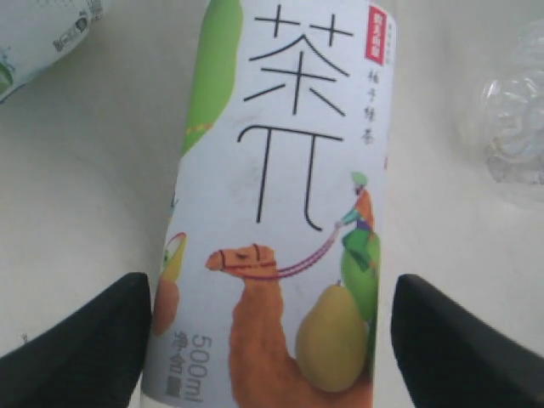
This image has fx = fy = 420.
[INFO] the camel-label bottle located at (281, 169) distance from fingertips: 4.1cm
